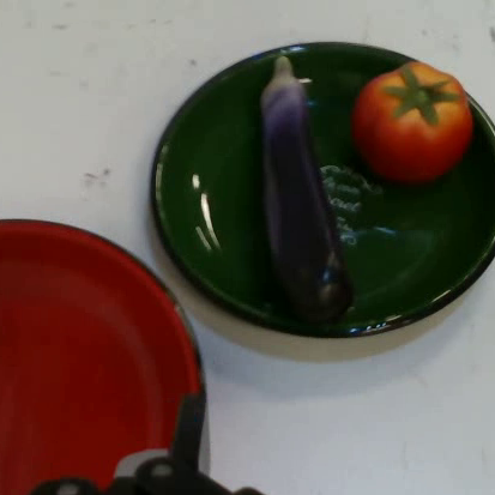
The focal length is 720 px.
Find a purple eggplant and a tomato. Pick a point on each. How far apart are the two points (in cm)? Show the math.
Purple eggplant: pixel (299, 198), depth ≈ 43.0 cm
Tomato: pixel (412, 120), depth ≈ 44.0 cm
Gap in the image plane ≈ 8.4 cm
Depth gap = 44.0 − 43.0 = 1.0 cm
Straight-line distance = √(gap in the image plane² + depth gap²) = √(8.4² + 1.0²) = 8.5 cm
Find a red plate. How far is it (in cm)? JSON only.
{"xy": [42, 397], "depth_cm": 42.8}
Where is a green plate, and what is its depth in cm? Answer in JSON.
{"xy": [210, 204], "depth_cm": 48.8}
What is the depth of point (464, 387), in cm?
41.8
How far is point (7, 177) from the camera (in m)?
0.512
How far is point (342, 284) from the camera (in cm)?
40.2
